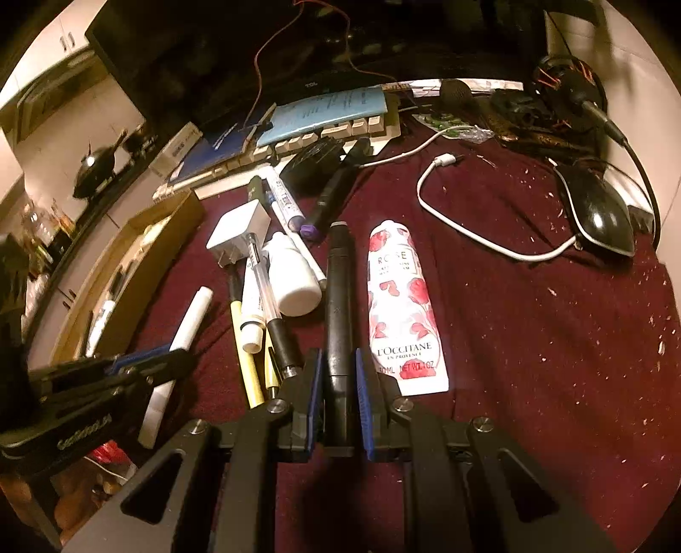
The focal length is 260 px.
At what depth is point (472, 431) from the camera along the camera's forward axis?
6.2 cm

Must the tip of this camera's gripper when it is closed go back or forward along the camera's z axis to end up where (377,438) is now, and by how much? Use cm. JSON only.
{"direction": "back", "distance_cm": 6.4}

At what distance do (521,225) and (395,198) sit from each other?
0.318ft

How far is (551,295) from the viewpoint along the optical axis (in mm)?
108

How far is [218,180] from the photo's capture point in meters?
0.332

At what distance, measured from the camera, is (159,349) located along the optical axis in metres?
0.146

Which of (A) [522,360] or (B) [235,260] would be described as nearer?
(A) [522,360]

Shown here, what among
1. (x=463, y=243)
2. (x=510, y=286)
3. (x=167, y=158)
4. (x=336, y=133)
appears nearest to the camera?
(x=510, y=286)

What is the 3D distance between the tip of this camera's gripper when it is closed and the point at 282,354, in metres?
0.030

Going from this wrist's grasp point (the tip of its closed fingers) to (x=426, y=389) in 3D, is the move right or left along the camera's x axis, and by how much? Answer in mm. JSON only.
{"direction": "right", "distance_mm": 38}

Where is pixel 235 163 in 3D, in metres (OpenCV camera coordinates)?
(-0.144, -0.168, 0.311)

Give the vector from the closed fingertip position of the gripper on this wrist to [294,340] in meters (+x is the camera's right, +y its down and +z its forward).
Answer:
(-0.025, -0.008, 0.006)

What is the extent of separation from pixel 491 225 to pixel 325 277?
4.55 inches

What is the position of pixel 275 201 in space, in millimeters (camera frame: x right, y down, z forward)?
(-61, -80, 234)

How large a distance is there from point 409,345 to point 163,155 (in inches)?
18.88

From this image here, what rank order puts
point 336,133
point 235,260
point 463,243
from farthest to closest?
1. point 336,133
2. point 235,260
3. point 463,243

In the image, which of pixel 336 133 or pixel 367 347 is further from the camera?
pixel 336 133

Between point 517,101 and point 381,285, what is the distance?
23.2 cm

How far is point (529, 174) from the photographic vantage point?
6.54 inches

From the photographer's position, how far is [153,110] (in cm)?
33.5

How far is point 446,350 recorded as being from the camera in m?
0.114

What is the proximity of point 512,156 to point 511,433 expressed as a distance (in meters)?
0.230

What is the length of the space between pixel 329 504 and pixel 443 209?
18.9cm

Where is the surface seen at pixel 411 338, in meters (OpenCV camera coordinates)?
(0.034, 0.024, 0.118)

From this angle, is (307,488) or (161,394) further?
(161,394)

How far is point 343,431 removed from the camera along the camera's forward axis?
0.097 m

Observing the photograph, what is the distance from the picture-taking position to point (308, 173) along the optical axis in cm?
21.4
